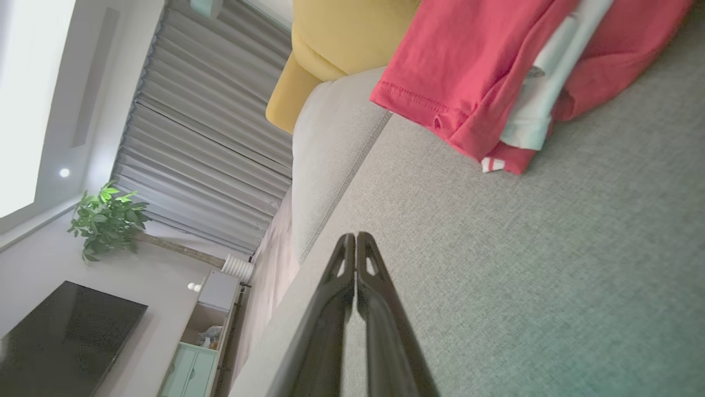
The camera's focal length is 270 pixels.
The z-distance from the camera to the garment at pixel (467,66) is 0.17 meters.
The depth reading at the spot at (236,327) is 2.85 meters.
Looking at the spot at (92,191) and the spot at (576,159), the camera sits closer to the spot at (576,159).
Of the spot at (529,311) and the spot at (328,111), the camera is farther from the spot at (328,111).
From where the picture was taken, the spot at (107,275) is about 2.58 meters away.
